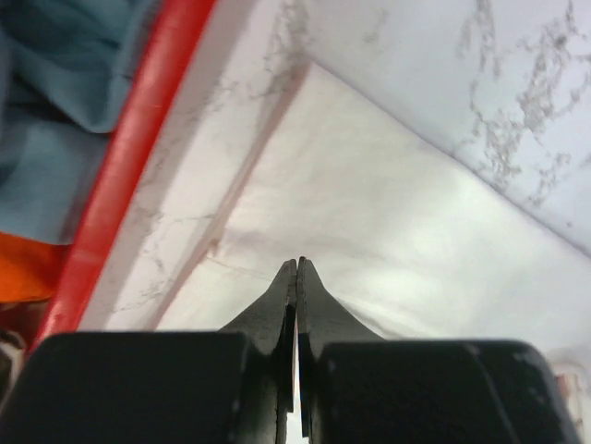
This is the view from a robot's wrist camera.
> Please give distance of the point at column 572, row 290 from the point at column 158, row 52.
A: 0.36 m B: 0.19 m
A: 0.36 m
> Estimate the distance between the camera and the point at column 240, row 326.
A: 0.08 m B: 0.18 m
A: 0.08 m
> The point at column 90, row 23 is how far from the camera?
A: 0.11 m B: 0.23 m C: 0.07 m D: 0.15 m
D: 0.15 m
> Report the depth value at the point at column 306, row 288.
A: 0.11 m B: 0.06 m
A: 0.11 m
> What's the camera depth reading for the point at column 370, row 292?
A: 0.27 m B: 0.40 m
A: 0.27 m
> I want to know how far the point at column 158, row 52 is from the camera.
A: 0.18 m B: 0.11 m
B: 0.11 m
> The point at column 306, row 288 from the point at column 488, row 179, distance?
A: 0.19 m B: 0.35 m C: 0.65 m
A: 0.19 m
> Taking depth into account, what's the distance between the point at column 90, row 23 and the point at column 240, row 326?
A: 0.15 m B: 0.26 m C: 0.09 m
A: 0.15 m
